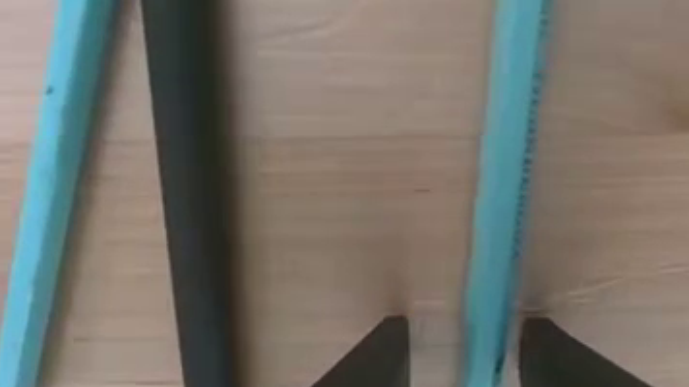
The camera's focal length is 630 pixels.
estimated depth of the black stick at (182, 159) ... 0.093 m
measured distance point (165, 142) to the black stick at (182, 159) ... 0.004 m
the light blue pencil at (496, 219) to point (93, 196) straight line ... 0.062 m
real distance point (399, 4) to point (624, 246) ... 0.047 m
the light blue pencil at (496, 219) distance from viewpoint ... 0.090 m
